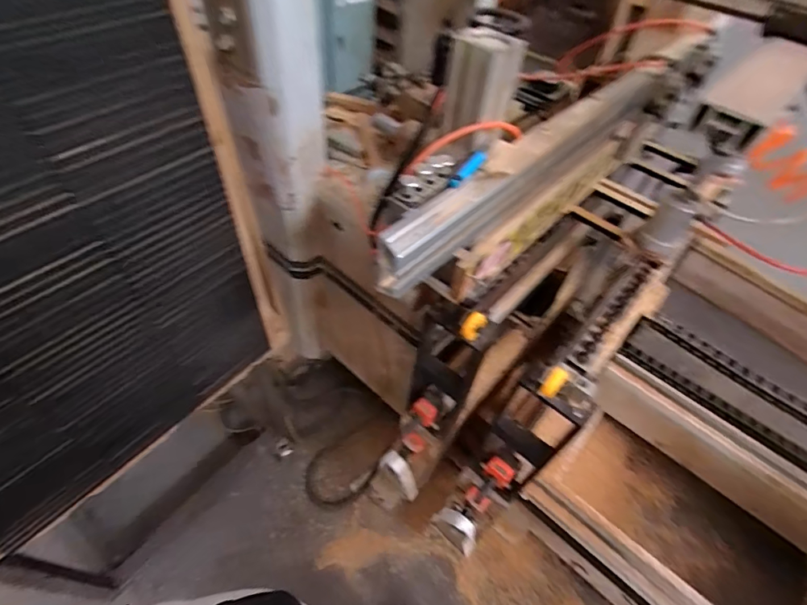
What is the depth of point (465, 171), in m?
0.51
